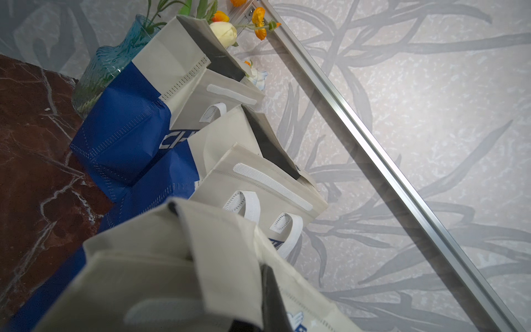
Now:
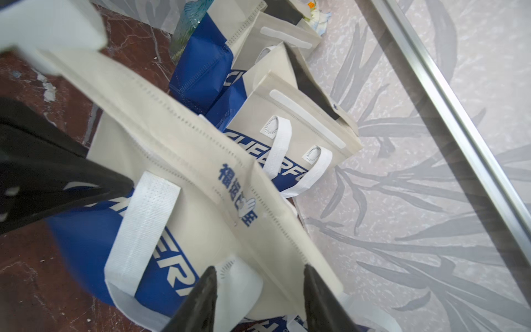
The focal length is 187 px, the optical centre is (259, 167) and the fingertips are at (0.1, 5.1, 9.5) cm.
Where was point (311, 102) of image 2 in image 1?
[278, 169]
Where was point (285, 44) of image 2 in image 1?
[243, 107]
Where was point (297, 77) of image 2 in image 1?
[260, 143]
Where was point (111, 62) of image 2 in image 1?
out of view
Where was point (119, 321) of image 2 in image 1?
out of view
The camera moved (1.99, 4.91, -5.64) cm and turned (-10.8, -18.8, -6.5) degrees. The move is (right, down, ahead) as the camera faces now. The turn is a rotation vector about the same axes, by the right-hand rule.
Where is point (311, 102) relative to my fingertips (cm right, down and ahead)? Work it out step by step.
Same point in image 1: (278, 169)
Lens distortion: small
With the camera's turn undone = (278, 169) rotated by (10.8, 18.8, 6.5) degrees = (347, 138)
Disparity in x = 347 - 311 = 36 px
Pixels from centre = 347 - 259 = 88 px
Depth = (focal length * move right - pixels from centre * move ahead) / disparity = (187 * 1.99 - 88 * (-5.64)) / 36 = (372.13 - (-496.32)) / 36 = 868.45 / 36 = 24.1 cm
Right of the camera: about 6.7 cm
Down from the camera: about -7.8 cm
From the fingertips = (right, down, depth) - fingertips = (6.7, -7.8, 24.1) - (0.1, 5.1, 9.5) = (6.6, -12.9, 14.6) cm
Between the fingers? no
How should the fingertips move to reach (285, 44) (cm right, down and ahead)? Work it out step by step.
Same point in image 1: (243, 107)
Lens distortion: small
With the camera's turn undone = (243, 107) rotated by (10.8, 18.8, 6.5) degrees = (317, 64)
Disparity in x = 317 - 285 = 32 px
Pixels from centre = 317 - 259 = 58 px
Depth = (focal length * move right - pixels from centre * move ahead) / disparity = (187 * 1.99 - 58 * (-5.64)) / 32 = (372.13 - (-327.12)) / 32 = 699.25 / 32 = 21.9 cm
Right of the camera: about 3.1 cm
Down from the camera: about -13.5 cm
From the fingertips = (right, down, depth) - fingertips = (3.1, -13.5, 21.9) - (0.1, 5.1, 9.5) = (3.0, -18.6, 12.4) cm
Between the fingers? no
